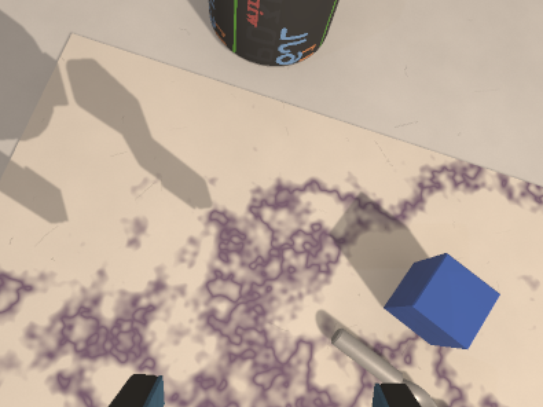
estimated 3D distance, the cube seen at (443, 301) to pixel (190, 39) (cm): 20.2
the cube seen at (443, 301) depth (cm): 15.9
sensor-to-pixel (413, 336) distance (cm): 18.4
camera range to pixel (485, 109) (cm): 23.7
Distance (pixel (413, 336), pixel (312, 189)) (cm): 9.7
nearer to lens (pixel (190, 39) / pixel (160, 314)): pixel (160, 314)
